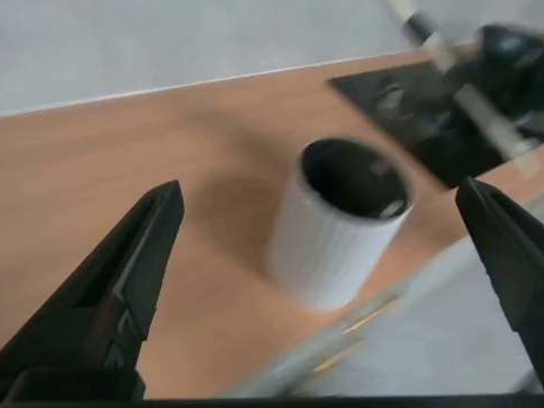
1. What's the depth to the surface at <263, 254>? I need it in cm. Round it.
58
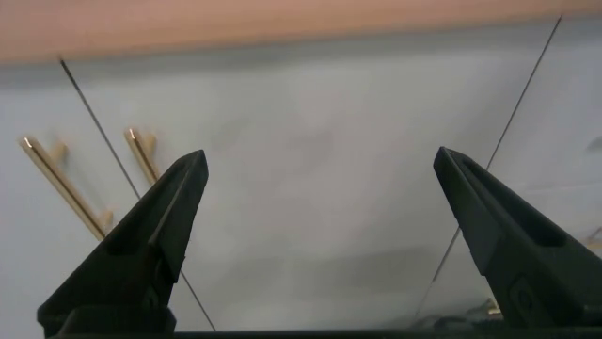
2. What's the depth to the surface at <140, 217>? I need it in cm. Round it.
9
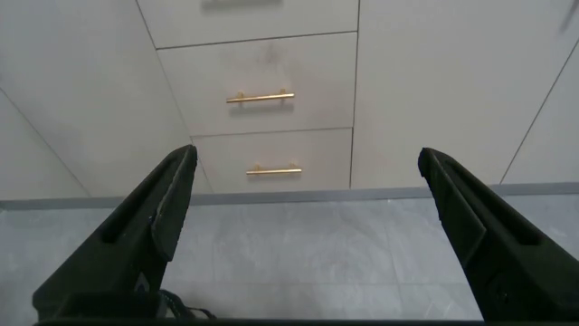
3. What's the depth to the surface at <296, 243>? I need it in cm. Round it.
89
